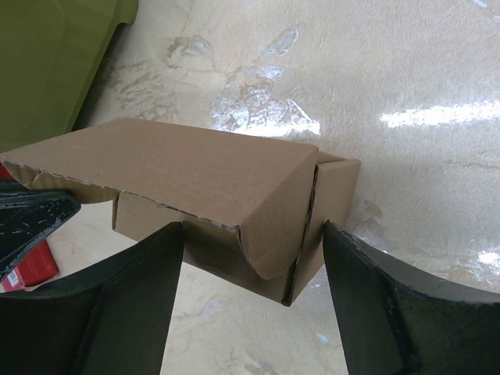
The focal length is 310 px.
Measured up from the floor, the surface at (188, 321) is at zero centimetres.
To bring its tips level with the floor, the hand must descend nine centimetres.
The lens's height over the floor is twenty-two centimetres.
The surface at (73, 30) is six centimetres above the floor.
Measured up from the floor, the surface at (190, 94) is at zero centimetres.
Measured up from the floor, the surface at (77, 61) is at four centimetres.
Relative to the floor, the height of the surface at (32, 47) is eight centimetres.
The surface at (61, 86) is five centimetres above the floor.
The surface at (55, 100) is five centimetres above the floor.
